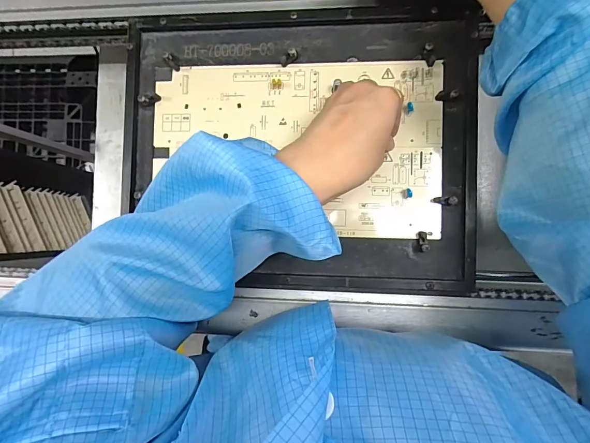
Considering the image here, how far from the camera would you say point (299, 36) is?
0.358m

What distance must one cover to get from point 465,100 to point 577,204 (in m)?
0.152

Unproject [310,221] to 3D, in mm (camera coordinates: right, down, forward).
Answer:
(11, 0, 247)

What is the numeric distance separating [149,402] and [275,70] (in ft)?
1.010

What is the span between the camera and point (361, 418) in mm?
189

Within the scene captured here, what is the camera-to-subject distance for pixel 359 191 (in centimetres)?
35.2

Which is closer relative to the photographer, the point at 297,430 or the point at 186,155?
the point at 297,430

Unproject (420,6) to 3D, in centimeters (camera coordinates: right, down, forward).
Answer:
(11.8, -20.1, 33.4)

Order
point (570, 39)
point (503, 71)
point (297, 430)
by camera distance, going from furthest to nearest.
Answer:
point (503, 71) → point (570, 39) → point (297, 430)

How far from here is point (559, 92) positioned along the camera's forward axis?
0.220m

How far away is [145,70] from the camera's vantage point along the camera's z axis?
1.229 ft

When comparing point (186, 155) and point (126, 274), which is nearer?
point (126, 274)

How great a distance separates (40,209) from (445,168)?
2.831 feet

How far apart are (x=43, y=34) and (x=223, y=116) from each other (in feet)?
0.767

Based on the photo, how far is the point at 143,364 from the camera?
0.227 metres

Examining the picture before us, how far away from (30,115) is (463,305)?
1183 mm

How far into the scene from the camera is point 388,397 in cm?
19.4

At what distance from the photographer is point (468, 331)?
1.097 ft

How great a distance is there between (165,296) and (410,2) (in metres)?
0.337

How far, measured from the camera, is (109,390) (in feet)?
0.711

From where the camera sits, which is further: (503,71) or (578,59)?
(503,71)

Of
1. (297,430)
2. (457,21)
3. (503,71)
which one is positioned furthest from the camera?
(457,21)

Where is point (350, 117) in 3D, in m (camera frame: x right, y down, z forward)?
(0.041, -0.077, 0.264)
